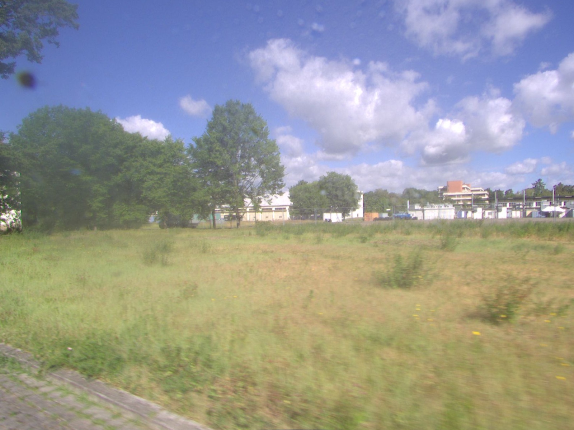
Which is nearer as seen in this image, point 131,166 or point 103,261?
point 103,261

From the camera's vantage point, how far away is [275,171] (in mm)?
30845

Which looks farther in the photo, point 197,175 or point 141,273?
point 197,175

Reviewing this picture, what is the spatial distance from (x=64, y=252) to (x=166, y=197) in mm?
20730

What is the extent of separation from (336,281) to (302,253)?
5374 millimetres

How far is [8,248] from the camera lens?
51.8 feet

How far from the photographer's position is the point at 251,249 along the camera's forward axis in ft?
50.3

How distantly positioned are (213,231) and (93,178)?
14671 millimetres

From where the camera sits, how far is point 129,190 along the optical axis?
133 ft

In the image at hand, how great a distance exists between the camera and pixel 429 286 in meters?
6.94

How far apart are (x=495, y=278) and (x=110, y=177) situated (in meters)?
38.6

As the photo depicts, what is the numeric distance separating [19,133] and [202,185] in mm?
36610

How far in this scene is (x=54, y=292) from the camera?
22.6 ft

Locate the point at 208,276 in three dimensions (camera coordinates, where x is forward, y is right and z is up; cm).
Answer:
(865, -193, -146)

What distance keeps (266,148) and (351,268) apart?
22989 millimetres

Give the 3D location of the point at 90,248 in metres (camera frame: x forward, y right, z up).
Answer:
(15.89, -8.76, -1.44)

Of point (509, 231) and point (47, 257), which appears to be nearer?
point (47, 257)

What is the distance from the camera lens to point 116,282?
7.77 m

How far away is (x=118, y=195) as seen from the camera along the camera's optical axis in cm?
3824

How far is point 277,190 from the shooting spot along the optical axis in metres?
31.0

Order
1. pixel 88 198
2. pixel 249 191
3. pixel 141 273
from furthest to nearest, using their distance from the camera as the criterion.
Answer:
pixel 88 198 > pixel 249 191 > pixel 141 273

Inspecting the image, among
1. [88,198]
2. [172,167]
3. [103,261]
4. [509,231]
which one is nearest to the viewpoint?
[103,261]

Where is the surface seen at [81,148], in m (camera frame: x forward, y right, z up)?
(36.94, -21.19, 6.55)
